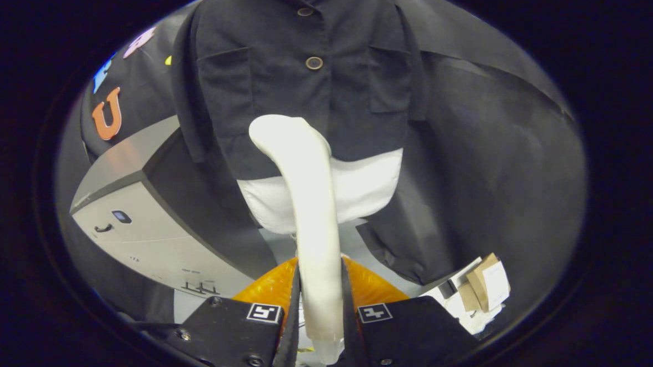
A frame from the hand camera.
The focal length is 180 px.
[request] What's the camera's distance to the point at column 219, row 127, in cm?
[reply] 20.6cm.
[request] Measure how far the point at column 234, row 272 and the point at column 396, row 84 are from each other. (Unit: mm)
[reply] 610mm.
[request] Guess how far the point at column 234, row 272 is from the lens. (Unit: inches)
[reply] 14.8in.
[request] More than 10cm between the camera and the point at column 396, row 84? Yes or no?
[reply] Yes.
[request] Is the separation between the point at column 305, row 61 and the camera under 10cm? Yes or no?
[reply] No.
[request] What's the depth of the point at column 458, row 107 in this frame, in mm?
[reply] 387mm.
